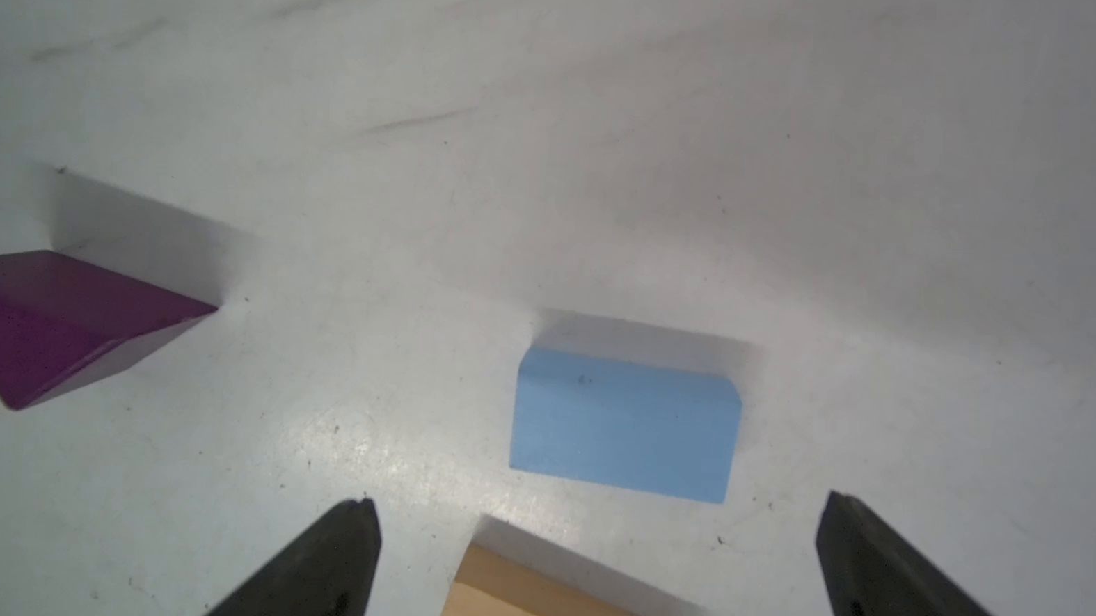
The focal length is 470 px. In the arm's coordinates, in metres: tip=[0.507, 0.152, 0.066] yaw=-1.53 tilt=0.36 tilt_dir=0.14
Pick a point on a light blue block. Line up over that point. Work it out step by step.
Light blue block: at (614, 423)
Where the gripper would land: (607, 448)
Gap right in the image ~ 0.001 m
Gap up in the image ~ 0.007 m
Image right, in the arm's axes = (cos(yaw), sin(yaw)) = (cos(-1.53), sin(-1.53)) = (0.041, -0.999)
Image up, in the arm's axes = (-sin(yaw), cos(yaw)) = (0.999, 0.041)
Move = gap right * image right + gap up * image up = 0.001 * (0.041, -0.999) + 0.007 * (0.999, 0.041) = (0.007, -0.001) m
Goal = tip + move = (0.507, 0.152) + (0.007, -0.001) = (0.514, 0.151) m
Distance to move = sqrt(0.007**2 + (-0.001)**2) = 0.007 m
Lined up before moving (within 0.02 m)? 0.007 < 0.02, so yes
